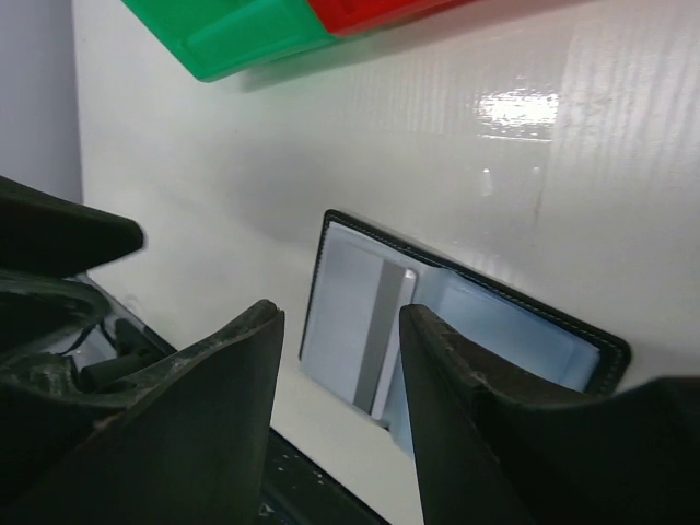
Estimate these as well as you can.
**Any idea how far the surface at x=340, y=28 is from the surface at x=375, y=461, in cm?**
22.7

**Estimate how far from the lens the surface at x=411, y=378 is. (Unit: cm)**
12.2

**the surface at x=47, y=69 further from lens than the surface at x=340, y=28**
Yes

**ok so the surface at x=117, y=483 and the surface at x=375, y=461, which one is further away from the camera in this shot**
surface at x=375, y=461

**Please tell me the depth of the surface at x=98, y=305 as seen from the camera. (Unit: cm)**
16.7

**How far would I have to move to get from the surface at x=47, y=69 to the surface at x=98, y=305 in a straight line, in cm?**
55.6

**From this vantage point, how far off is the surface at x=114, y=245, in cm?**
20.9

